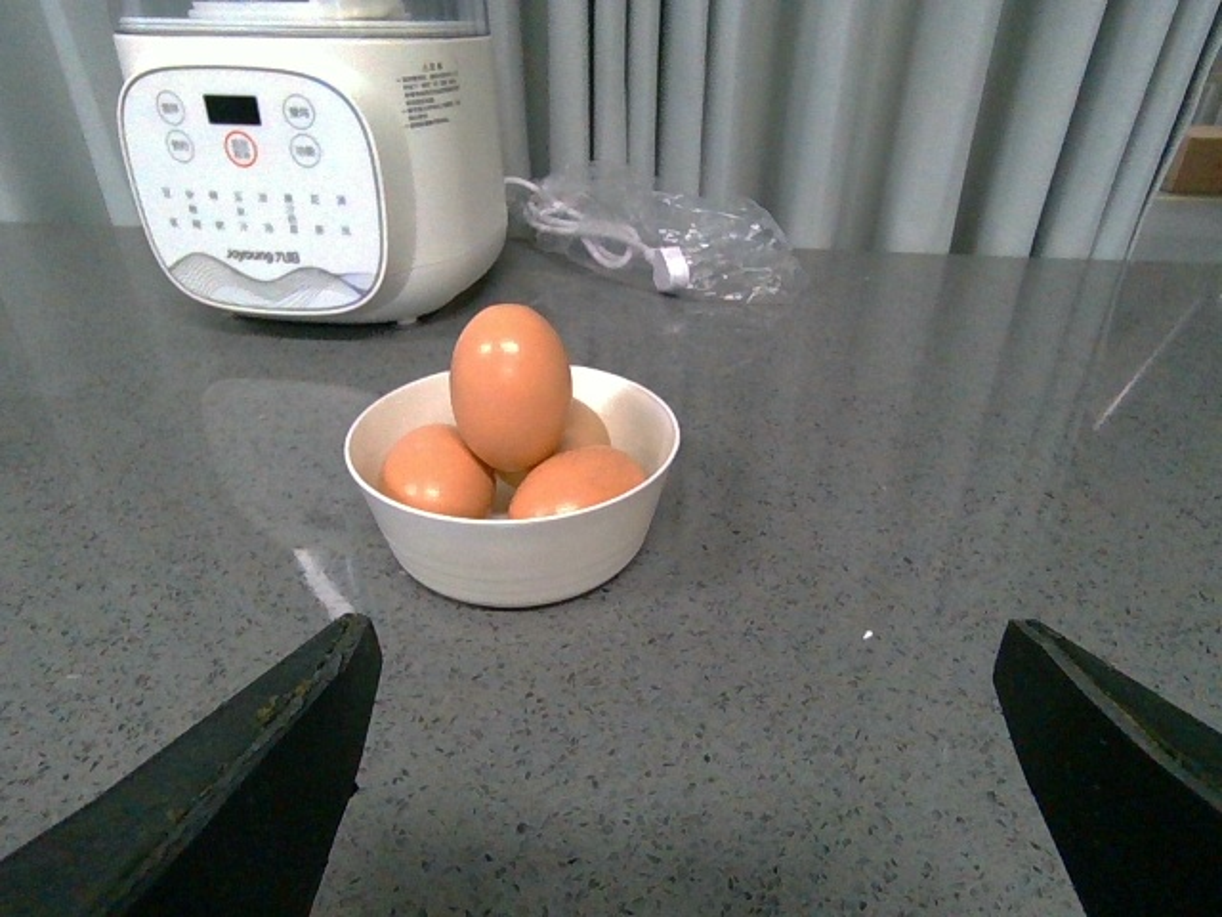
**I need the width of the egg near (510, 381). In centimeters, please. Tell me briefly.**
Side to side, the width of the egg near (510, 381) is about 4.2 centimeters.

